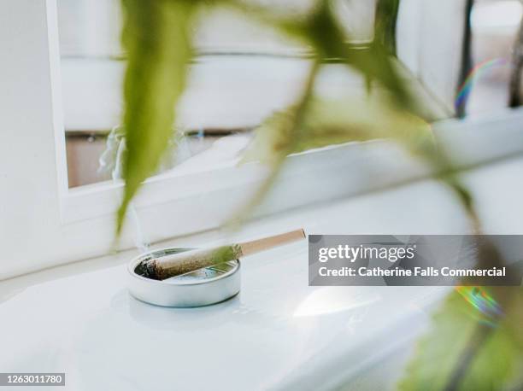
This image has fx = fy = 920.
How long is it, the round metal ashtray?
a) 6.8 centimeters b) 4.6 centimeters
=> a)
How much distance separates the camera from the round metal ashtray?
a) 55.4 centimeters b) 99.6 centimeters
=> a)
